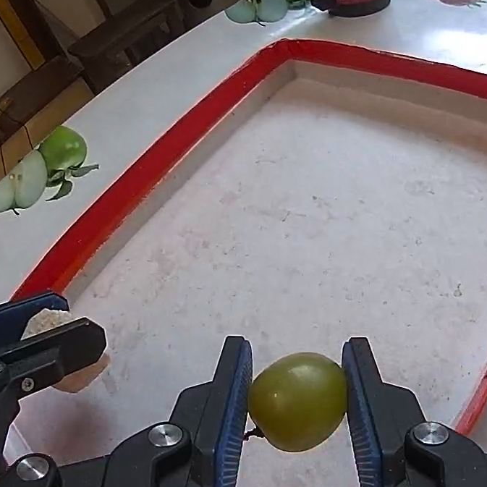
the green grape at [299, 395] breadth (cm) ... 2.6
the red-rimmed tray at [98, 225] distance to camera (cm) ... 23.0
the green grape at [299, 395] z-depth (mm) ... 105
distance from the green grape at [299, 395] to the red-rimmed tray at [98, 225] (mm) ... 172
